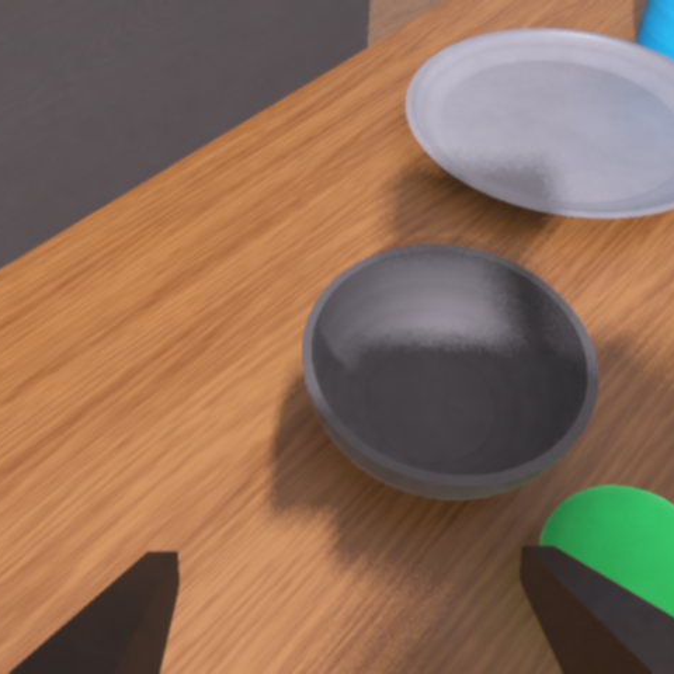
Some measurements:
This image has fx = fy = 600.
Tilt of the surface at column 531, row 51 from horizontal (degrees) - 22°
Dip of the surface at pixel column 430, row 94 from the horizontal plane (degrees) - 24°
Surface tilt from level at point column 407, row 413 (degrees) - 0°
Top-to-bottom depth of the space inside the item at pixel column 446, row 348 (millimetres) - 33 mm
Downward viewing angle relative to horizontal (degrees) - 54°
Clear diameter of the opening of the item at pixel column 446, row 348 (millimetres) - 79 mm
